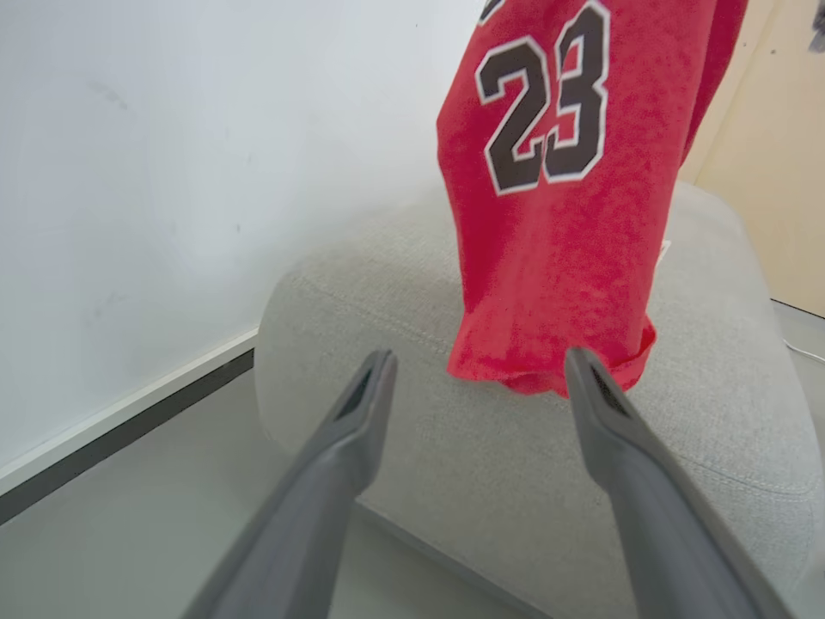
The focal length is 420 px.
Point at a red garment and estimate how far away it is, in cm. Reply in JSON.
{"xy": [564, 151], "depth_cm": 21.7}
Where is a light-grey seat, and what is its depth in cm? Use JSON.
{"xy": [484, 491], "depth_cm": 35.8}
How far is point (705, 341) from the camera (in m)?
0.39
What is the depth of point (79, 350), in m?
0.46
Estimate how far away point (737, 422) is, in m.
0.33
